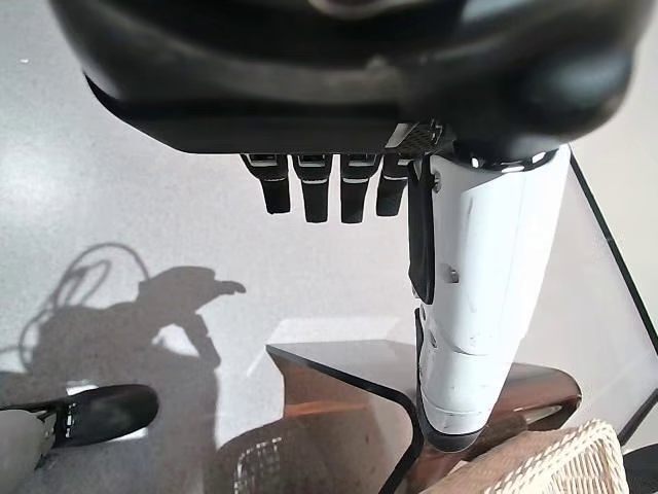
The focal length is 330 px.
Need depth of point column 567, row 283 from the camera. (in centimeters) It's 124.5 cm away.
Is point column 117, row 285 at a shallower depth than point column 261, row 303? Yes
What's the depth of point column 401, row 277 in this frame? (in centimeters) Approximately 80.4 cm.
what depth is point column 150, row 239 at
(in centimeters) Looks like 53.9 cm.
Estimate how far from the lens point column 294, row 384 is. (in centimeters) Looks like 58.1 cm.
Can you tell how far point column 190, row 215 is from the camera? (in centimeters) 58.5 cm.
How far is point column 567, row 283 from point column 150, row 239? (in centimeters) The distance is about 136.4 cm.
